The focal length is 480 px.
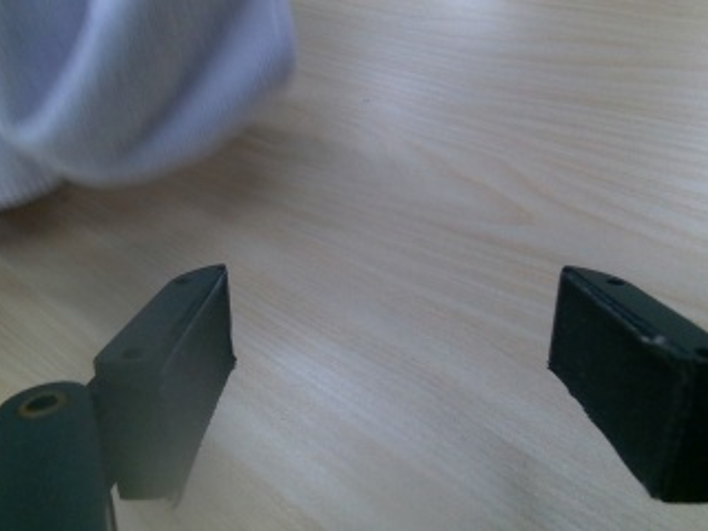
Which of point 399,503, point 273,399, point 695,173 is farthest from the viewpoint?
point 695,173

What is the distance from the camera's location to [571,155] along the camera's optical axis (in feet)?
0.677

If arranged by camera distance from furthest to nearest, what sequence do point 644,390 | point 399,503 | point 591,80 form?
1. point 591,80
2. point 399,503
3. point 644,390

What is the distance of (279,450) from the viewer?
5.87 inches

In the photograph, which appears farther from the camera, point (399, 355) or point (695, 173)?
point (695, 173)

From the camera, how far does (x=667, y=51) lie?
24.1cm

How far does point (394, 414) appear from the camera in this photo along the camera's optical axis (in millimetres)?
150

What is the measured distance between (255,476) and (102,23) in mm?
147

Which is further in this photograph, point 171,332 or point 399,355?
point 399,355

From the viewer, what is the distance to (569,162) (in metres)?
0.204

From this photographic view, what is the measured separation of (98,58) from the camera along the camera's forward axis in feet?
0.498

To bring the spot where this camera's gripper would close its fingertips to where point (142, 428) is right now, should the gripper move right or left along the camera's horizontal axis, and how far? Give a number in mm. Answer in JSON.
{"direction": "left", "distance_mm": 37}

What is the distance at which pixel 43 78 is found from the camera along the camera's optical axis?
162mm

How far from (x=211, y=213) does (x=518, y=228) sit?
13.3cm

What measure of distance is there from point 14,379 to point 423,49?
0.256m

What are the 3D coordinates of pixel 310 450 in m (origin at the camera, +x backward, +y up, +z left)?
(-0.148, -0.057, 0.013)

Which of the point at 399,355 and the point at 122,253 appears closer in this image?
the point at 399,355

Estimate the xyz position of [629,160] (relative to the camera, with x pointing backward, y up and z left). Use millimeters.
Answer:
(-200, 44, -115)

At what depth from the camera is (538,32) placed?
27.0 centimetres

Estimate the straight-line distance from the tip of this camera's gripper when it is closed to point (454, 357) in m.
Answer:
0.058

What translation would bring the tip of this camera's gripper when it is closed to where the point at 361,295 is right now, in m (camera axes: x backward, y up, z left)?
(-0.067, -0.005, 0.005)

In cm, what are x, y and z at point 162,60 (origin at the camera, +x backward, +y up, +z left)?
(-15.9, 6.8, 6.4)

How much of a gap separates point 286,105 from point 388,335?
0.153 meters

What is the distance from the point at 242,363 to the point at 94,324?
0.068 meters

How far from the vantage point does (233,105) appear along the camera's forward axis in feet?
0.580

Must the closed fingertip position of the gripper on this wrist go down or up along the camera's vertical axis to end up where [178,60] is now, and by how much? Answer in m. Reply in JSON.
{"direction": "up", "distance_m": 0.076}

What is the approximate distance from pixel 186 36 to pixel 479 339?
0.461ft
